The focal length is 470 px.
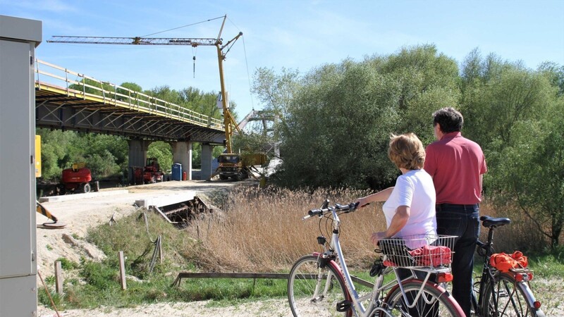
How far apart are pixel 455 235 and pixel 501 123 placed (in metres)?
23.4

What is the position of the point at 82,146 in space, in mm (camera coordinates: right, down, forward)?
(-27743, -1620, 65750)

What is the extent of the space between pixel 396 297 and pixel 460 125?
5.17 feet

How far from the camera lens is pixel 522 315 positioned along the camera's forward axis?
3832 millimetres

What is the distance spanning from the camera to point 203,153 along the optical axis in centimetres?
5841

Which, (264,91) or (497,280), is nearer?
(497,280)

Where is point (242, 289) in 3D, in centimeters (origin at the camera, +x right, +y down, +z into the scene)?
(-63, 213, 765)

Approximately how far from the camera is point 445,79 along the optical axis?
1080 inches

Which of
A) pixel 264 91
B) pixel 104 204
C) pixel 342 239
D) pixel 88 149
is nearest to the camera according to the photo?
pixel 342 239

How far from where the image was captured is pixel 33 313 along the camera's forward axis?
3.55 meters

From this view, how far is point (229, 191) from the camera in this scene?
88.9 ft

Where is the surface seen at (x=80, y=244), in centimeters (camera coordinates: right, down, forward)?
(-458, 194, 1070)

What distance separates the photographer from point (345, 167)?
23.3m

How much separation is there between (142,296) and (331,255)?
4.83m

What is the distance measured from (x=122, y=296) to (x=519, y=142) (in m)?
10.6

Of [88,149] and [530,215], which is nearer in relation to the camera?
[530,215]

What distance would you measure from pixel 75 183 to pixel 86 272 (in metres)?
22.4

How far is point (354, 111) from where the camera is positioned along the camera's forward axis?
76.9 feet

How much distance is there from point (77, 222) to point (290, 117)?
15765 millimetres

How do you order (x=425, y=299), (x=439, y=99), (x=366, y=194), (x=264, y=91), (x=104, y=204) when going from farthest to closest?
1. (x=264, y=91)
2. (x=439, y=99)
3. (x=366, y=194)
4. (x=104, y=204)
5. (x=425, y=299)

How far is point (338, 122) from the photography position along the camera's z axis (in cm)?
2358

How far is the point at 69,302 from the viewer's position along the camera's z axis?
7.33 metres
